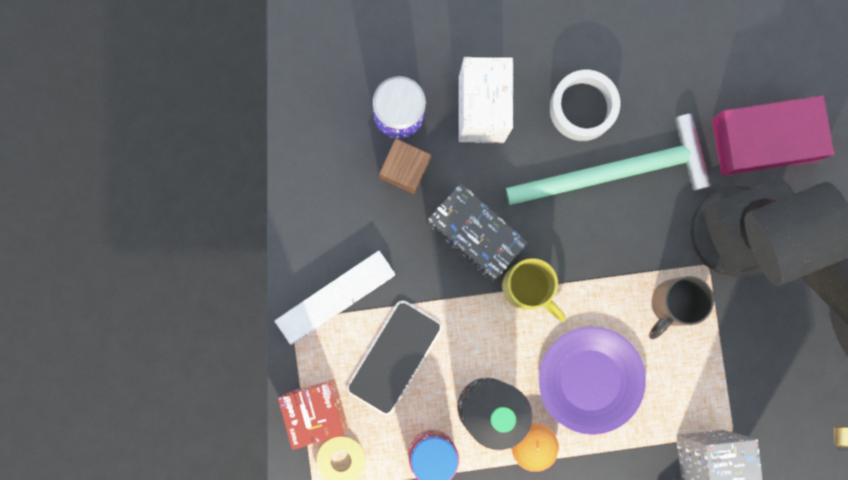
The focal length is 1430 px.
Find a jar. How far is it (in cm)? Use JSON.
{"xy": [433, 456], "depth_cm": 196.6}
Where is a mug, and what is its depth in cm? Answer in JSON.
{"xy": [680, 303], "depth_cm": 210.7}
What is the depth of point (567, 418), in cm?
208.1
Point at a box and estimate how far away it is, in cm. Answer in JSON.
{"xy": [485, 99], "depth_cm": 197.1}
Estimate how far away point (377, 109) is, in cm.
201.2
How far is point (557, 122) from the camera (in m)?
2.095
